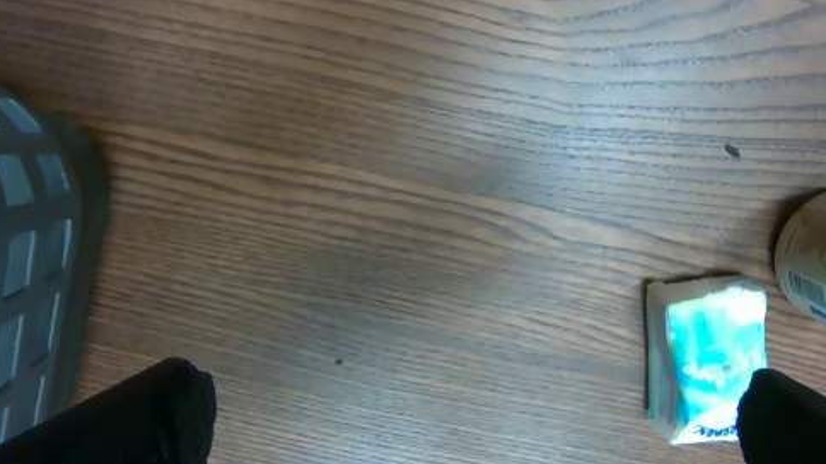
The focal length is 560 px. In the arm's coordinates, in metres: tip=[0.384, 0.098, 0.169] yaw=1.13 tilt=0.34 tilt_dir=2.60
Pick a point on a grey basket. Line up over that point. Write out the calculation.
Grey basket: at (2, 179)
Spot straight below the gripper: (459, 224)
Error right in the image ≈ -0.148 m
Error up in the image ≈ 0.028 m
Image right, in the arm's axes = (cos(yaw), sin(yaw)) = (cos(1.13), sin(1.13)) = (0.427, 0.904)
Image up, in the arm's axes = (-sin(yaw), cos(yaw)) = (-0.904, 0.427)
Move = error right · image right + error up · image up = -0.148 · (0.427, 0.904) + 0.028 · (-0.904, 0.427) = (-0.089, -0.122) m
New position = tip + move = (0.384, 0.098) + (-0.089, -0.122) = (0.295, -0.024) m
Distance to move = √((-0.089)² + (-0.122)²) = 0.151 m
Lined up before moving (within 0.02 m)? 0.151 ≥ 0.02, so no
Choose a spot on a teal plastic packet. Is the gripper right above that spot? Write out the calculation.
Teal plastic packet: at (703, 313)
Spot straight below the gripper: (459, 224)
Error right in the image ≈ 0.111 m
Error up in the image ≈ -0.036 m
Image right, in the arm's axes = (cos(yaw), sin(yaw)) = (cos(1.13), sin(1.13)) = (0.427, 0.904)
Image up, in the arm's axes = (-sin(yaw), cos(yaw)) = (-0.904, 0.427)
Move = error right · image right + error up · image up = 0.111 · (0.427, 0.904) + (-0.036) · (-0.904, 0.427) = (0.080, 0.085) m
New position = tip + move = (0.384, 0.098) + (0.080, 0.085) = (0.464, 0.183) m
Distance to move = √(0.080² + 0.085²) = 0.117 m
Lined up (within 0.02 m)? 0.117 ≥ 0.02, so no
